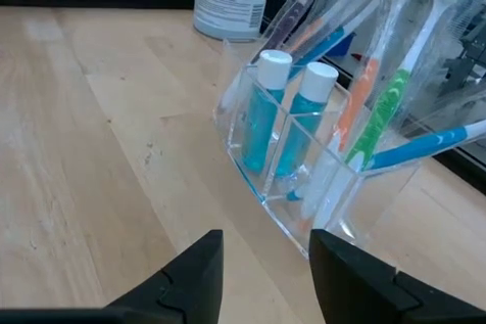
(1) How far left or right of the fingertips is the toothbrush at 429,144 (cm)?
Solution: right 9.8 centimeters
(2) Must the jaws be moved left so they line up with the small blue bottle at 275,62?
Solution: no
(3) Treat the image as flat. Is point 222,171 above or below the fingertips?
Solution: above
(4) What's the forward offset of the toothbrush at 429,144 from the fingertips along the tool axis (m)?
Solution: about 0.083 meters
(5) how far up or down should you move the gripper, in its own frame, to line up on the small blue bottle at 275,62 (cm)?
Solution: up 5.5 centimeters
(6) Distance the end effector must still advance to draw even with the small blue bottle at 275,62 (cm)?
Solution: about 13.7 centimeters
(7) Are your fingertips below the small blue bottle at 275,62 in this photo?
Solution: yes
